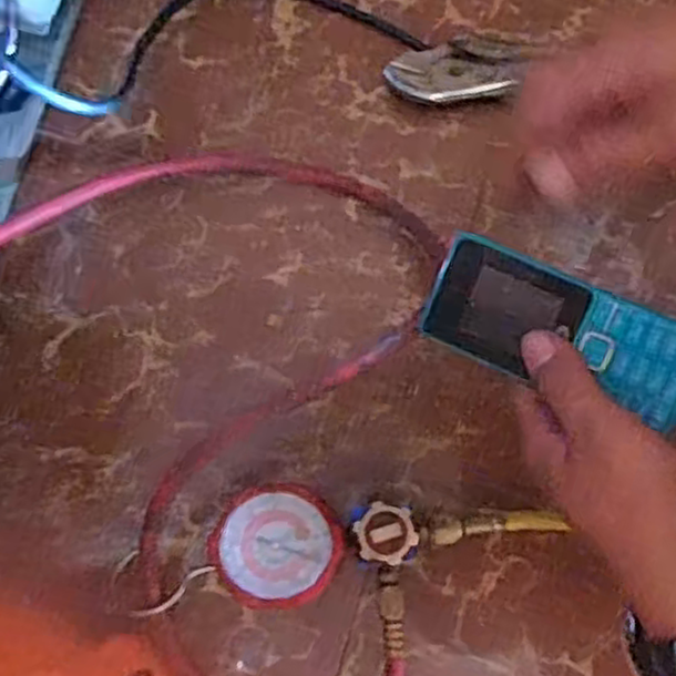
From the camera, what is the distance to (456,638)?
485 mm

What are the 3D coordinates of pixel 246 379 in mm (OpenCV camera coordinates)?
(-60, 28, 533)

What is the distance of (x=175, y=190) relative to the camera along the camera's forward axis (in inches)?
22.36

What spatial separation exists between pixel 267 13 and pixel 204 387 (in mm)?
277

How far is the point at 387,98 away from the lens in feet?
1.893

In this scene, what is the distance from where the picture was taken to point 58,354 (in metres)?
0.545

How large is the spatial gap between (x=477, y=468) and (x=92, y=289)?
0.283 meters

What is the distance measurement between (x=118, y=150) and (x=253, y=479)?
247 millimetres

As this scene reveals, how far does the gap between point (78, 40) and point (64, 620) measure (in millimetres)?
401

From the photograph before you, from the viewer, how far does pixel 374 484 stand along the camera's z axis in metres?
0.506

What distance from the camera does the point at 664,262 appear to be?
21.12 inches

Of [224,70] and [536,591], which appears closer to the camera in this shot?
[536,591]

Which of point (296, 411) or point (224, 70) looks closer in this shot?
point (296, 411)

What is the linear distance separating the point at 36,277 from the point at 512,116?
0.345m

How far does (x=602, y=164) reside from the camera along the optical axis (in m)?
0.332

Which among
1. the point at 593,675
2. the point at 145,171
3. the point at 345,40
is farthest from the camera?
the point at 345,40

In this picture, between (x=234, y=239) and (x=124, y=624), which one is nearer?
(x=124, y=624)

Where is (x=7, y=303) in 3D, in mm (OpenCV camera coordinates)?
(-219, -22, 554)

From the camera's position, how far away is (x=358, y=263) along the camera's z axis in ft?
1.803

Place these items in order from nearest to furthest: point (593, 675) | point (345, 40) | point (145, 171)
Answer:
point (593, 675) < point (145, 171) < point (345, 40)

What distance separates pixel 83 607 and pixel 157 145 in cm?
31.0

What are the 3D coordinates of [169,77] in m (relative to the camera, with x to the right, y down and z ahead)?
(-0.119, -0.185, 0.592)

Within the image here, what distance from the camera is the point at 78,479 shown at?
1.719 ft
